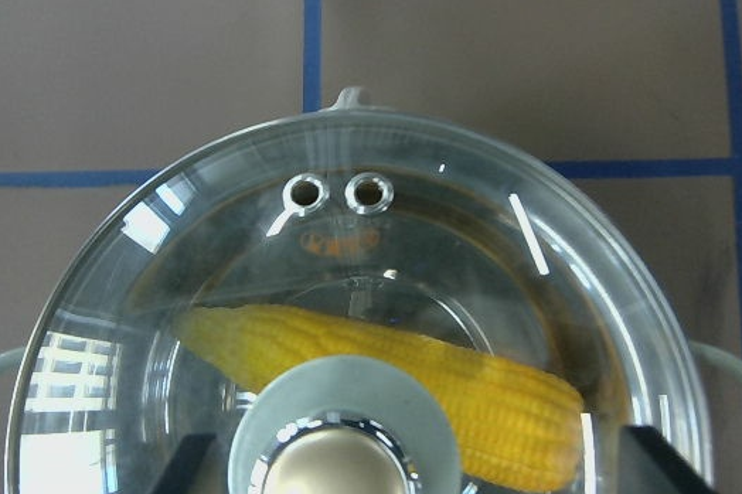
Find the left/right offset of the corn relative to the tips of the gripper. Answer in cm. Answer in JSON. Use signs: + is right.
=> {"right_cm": 4.7}
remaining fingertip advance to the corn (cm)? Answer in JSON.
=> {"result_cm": 10.1}
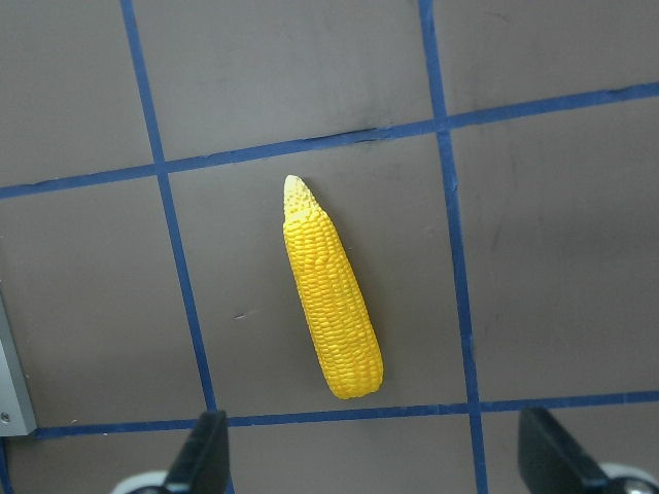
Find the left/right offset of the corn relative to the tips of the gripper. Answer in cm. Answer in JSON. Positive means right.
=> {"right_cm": -1.6}
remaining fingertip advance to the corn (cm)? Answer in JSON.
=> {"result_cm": 20.4}
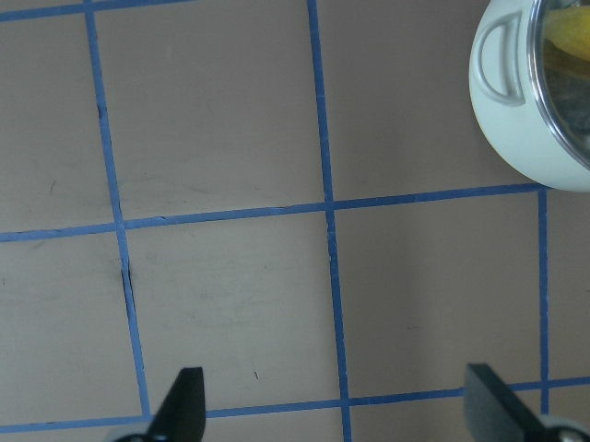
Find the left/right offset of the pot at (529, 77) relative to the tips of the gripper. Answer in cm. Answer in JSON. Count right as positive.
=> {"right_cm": 17.3}
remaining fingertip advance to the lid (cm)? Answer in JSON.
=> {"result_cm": 24.3}
